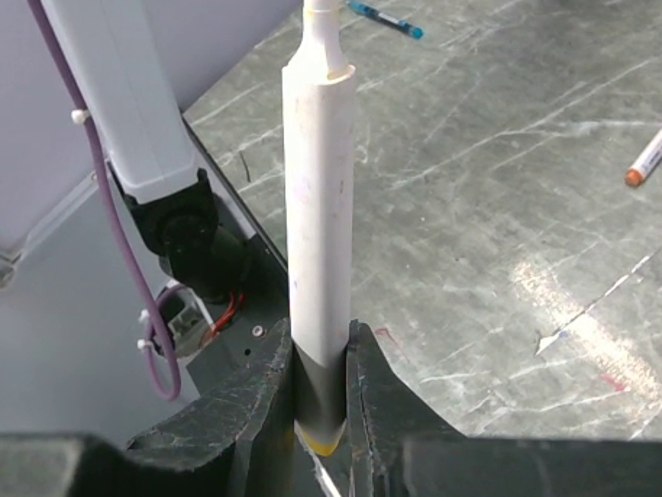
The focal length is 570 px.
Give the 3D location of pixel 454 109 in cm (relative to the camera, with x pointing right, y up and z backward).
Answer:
(11.3, 12.7, -52.3)

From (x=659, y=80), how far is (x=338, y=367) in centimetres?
43.9

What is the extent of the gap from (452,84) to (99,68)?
32.0cm

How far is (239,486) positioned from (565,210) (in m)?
0.42

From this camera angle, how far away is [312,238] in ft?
0.35

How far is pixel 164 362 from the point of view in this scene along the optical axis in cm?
54.2

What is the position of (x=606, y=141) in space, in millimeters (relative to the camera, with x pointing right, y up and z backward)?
(215, 84, -442)

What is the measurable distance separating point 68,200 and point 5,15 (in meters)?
0.23

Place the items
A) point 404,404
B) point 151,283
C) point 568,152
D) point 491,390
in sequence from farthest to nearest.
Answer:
point 151,283 > point 568,152 > point 491,390 > point 404,404

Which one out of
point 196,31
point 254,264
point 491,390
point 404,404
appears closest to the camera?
point 404,404

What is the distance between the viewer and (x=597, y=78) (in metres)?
0.47

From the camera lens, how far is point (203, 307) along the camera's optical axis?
21.41 inches

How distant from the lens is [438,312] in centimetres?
44.3

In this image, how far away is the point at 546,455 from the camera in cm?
3.3

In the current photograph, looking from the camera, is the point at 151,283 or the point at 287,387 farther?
the point at 151,283

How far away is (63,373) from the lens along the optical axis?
1.968 feet

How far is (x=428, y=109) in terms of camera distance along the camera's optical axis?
53.7cm

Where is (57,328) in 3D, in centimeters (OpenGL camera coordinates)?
(-30.6, -8.9, -63.7)

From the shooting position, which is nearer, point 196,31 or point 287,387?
point 287,387

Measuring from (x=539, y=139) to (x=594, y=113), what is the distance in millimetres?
46

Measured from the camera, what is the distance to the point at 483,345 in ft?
1.36

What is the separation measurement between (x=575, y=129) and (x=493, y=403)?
0.756ft

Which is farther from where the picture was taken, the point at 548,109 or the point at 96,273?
the point at 96,273
